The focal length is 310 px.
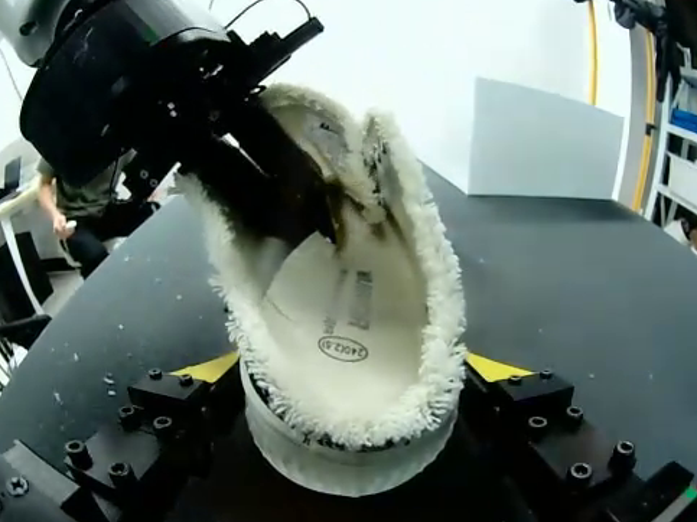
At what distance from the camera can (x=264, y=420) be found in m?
0.08

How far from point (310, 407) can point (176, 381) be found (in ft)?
0.14

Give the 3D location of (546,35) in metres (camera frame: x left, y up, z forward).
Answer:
(-1.143, 1.299, 1.116)

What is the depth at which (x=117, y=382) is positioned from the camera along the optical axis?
110mm

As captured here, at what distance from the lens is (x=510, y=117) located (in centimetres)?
29.0

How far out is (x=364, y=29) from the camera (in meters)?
1.15

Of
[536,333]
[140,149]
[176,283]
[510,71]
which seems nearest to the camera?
[140,149]

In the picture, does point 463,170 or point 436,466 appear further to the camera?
point 463,170

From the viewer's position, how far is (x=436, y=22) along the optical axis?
3.718 ft

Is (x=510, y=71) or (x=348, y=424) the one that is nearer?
(x=348, y=424)

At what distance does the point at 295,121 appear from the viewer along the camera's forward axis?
0.448ft

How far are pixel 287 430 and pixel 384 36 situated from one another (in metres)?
1.59

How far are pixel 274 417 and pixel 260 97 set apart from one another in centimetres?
13.2

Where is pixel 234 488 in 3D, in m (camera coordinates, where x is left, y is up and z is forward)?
(0.040, -0.079, 0.079)

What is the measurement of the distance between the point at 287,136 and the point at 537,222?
257mm

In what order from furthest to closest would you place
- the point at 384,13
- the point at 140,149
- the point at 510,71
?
the point at 510,71, the point at 384,13, the point at 140,149

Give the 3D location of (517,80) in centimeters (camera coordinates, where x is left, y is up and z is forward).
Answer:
(-92.8, 99.1, 127.3)

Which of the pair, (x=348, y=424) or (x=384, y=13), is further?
(x=384, y=13)

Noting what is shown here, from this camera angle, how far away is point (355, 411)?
76 mm

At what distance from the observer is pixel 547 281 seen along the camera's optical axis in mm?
178

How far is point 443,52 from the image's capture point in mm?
1222

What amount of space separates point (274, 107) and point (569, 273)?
0.23 meters

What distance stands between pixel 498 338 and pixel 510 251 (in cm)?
10.2
